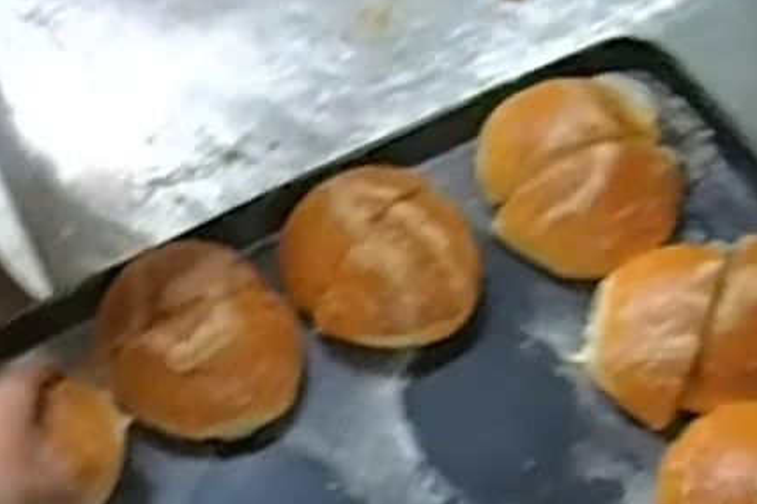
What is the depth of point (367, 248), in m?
0.70
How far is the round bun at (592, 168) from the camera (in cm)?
77.3
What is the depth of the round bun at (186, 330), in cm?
72.0
